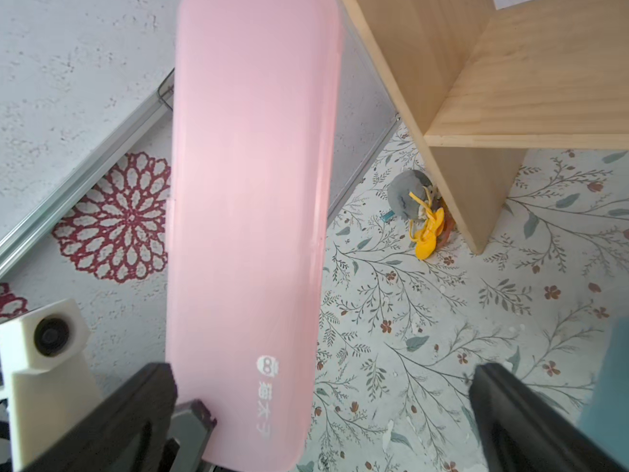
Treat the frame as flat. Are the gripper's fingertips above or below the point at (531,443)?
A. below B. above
B. above
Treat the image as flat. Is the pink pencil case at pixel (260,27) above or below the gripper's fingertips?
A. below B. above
B. above
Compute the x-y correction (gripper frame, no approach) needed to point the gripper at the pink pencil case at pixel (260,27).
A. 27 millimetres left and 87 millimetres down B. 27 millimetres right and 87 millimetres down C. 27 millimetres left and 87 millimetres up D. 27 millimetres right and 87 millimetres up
C. 27 millimetres left and 87 millimetres up
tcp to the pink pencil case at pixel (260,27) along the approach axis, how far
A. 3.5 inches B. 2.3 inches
A. 3.5 inches
